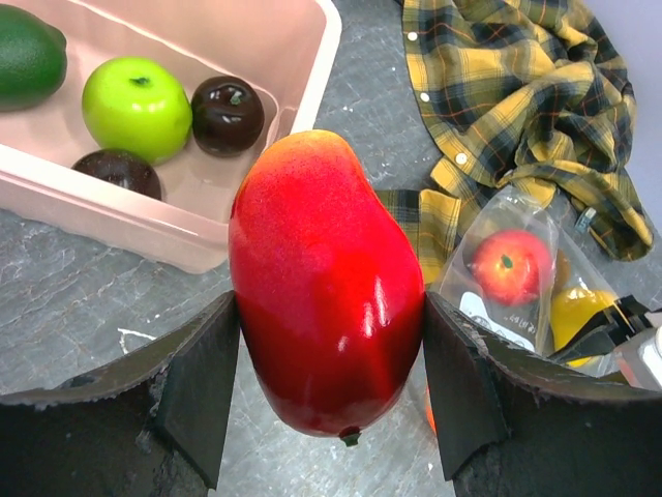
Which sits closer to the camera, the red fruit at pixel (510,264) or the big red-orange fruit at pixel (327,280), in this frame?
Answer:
the big red-orange fruit
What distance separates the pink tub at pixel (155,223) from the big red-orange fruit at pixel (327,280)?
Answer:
11.5 centimetres
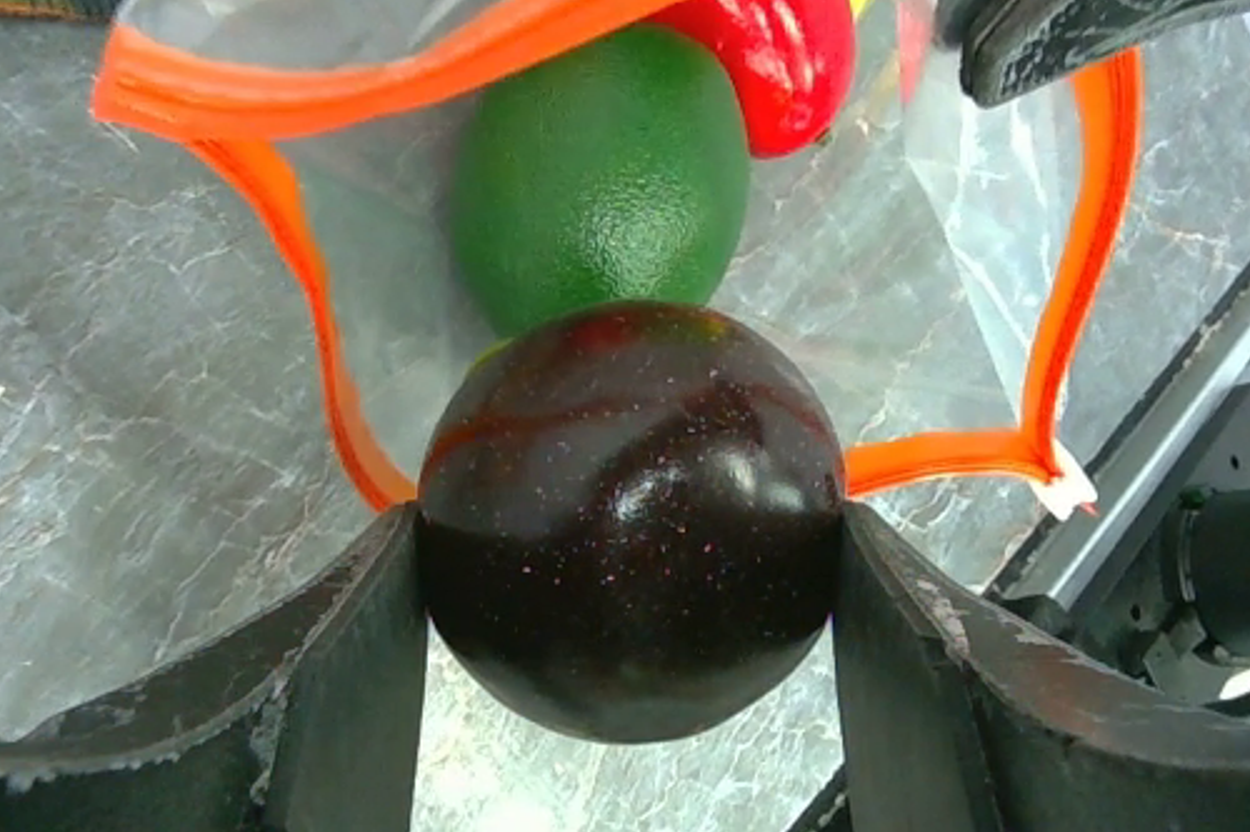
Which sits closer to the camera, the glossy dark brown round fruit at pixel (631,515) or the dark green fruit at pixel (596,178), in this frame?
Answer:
the glossy dark brown round fruit
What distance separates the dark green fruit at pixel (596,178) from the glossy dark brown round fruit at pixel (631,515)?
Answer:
9.9 centimetres
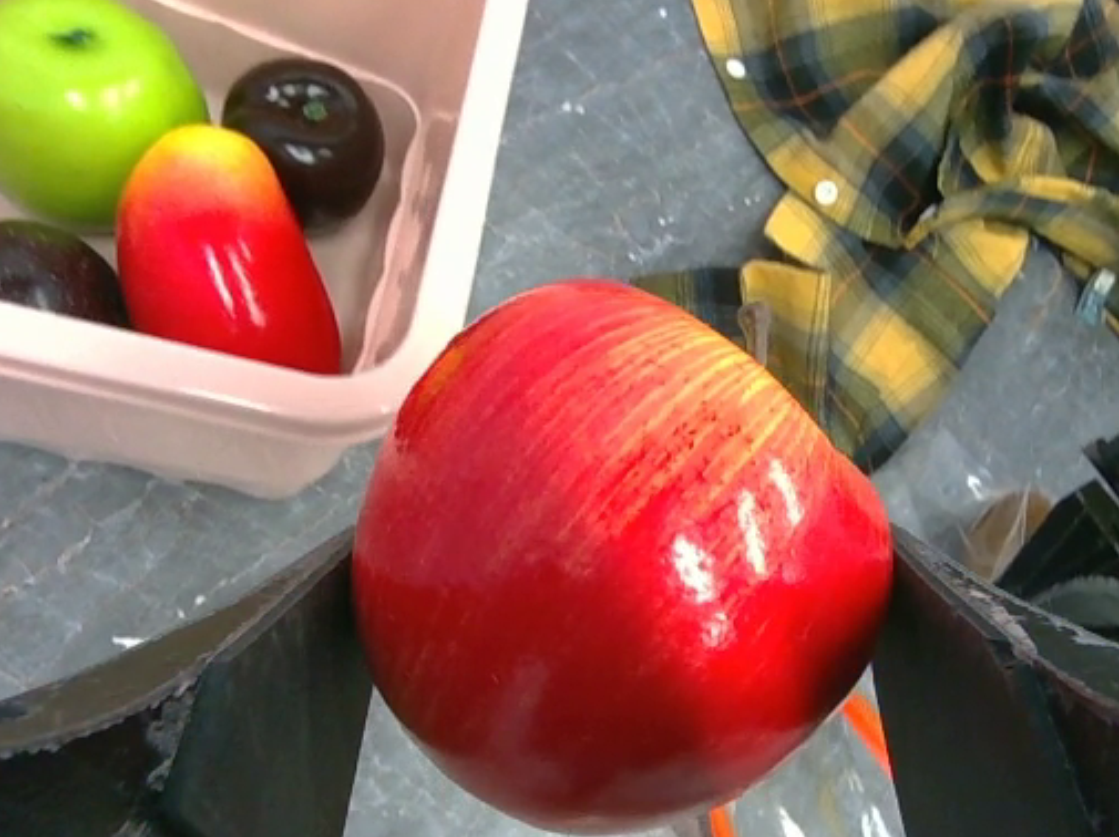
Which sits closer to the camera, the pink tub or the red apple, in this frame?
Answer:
the red apple
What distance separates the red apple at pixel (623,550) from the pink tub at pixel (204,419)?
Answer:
13.2 centimetres
